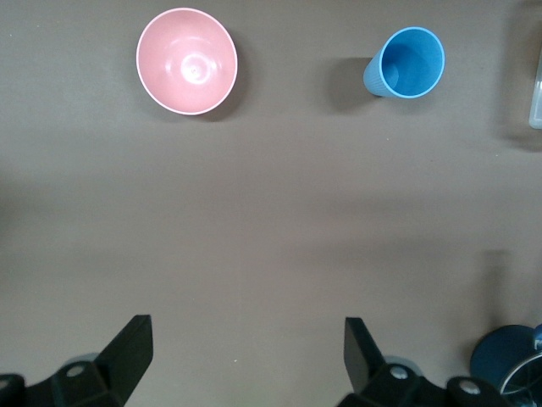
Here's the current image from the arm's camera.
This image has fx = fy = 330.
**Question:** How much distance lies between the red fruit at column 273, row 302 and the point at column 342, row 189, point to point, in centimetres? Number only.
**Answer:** not visible

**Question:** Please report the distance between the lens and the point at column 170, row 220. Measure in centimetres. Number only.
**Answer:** 52.7

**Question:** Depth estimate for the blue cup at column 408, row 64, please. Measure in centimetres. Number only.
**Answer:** 46.4

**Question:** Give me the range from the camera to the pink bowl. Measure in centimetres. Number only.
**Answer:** 47.0

